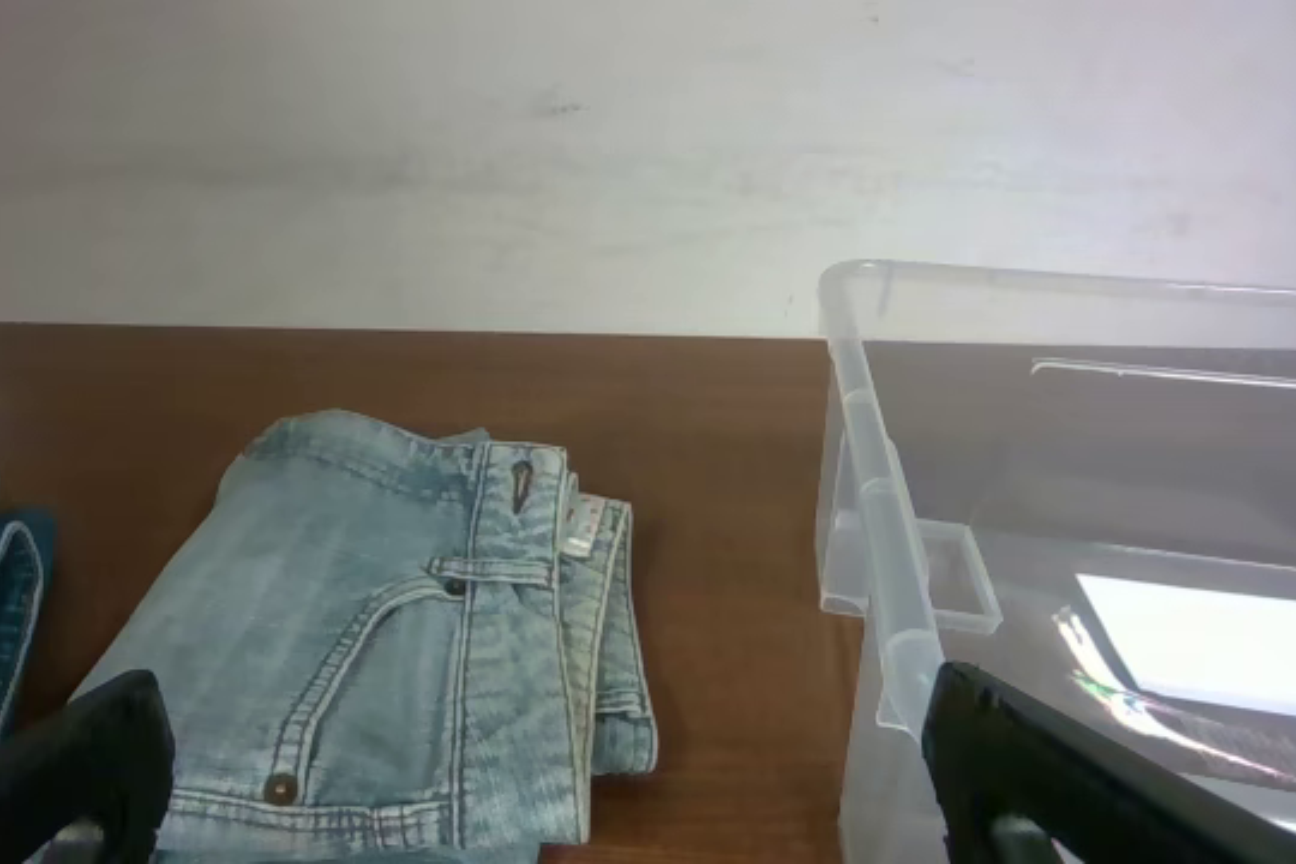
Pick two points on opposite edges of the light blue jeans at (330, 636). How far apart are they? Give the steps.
True span ≈ 19.6 cm
Opposite edges: (121, 634), (635, 639)
Apparent span = √((635 - 121)² + (639 - 634)²) = 514 px
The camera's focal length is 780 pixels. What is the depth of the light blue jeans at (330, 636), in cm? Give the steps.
Depth = focal length × true span / apparent span = 780 × 19.6 / 514 = 29.7 cm
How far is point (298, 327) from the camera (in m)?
0.65
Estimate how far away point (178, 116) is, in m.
0.57
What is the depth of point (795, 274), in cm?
60.1
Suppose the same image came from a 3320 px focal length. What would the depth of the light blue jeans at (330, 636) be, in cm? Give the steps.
Depth = focal length × true span / apparent span = 3320 × 19.6 / 514 = 126.6 cm
